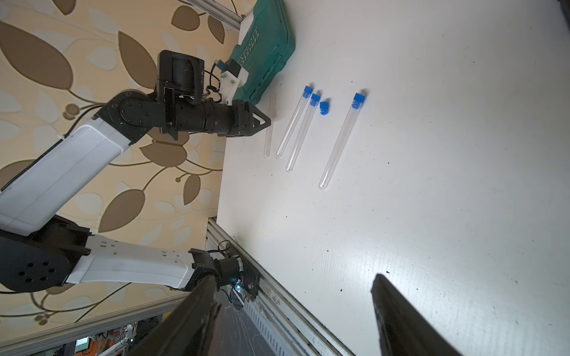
[INFO] sideways and up-down TCP shift to the test tube @ <359, 98>: Right 11 cm, then up 5 cm
[INFO] alignment offset from the tool axis to the blue stopper @ <323, 103>: Right 6 cm, then up 3 cm
[INFO] jaw tips to the test tube @ <359, 98> forward along the approach axis: 27 cm
[INFO] the blue stopper @ <323, 103> forward offset from fingertips along the approach axis: 32 cm
